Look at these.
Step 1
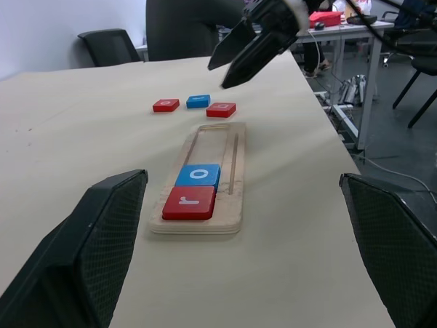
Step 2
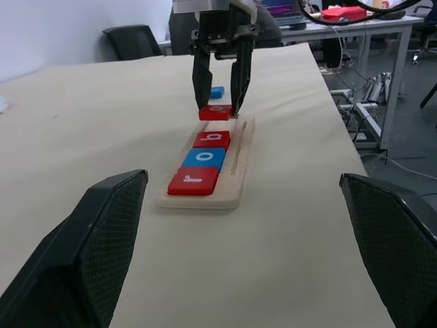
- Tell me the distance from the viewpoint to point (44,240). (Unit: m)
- 0.06 metres
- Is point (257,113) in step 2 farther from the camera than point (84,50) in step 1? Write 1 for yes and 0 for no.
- 0
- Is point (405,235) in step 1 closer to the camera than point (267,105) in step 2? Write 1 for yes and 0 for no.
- 1
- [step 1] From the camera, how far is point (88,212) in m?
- 0.07 metres
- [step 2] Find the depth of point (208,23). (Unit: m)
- 0.25 metres
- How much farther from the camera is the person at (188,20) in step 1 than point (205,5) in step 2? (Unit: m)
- 0.67 metres
